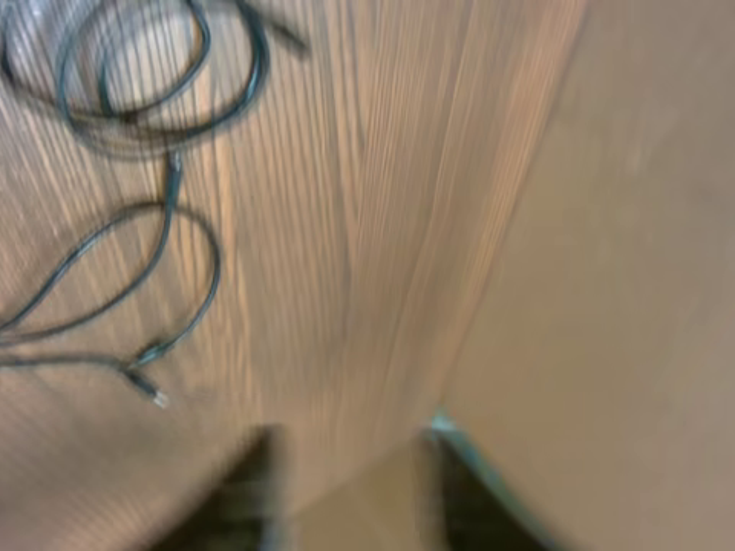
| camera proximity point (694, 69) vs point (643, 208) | point (694, 69) |
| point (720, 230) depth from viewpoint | 18.2 inches |
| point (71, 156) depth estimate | 11.2 inches |
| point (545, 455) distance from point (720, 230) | 18.4 inches |
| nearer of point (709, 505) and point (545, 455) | point (709, 505) |
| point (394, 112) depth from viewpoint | 16.2 inches |
